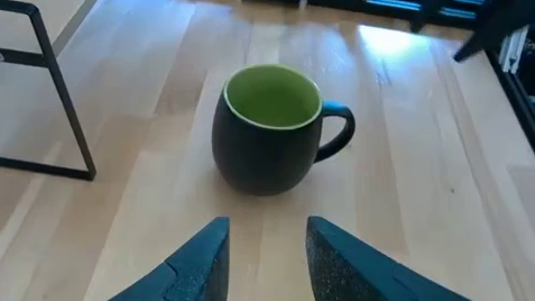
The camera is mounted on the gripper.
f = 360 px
Operator: can u tell if the green-inside mug at pixel (270, 111) is left or right of gripper
Robot: Right.
Operator: What advance is still needed to bring the fingertips level with the green-inside mug at pixel (270, 111)?
Robot: 10.0 in.
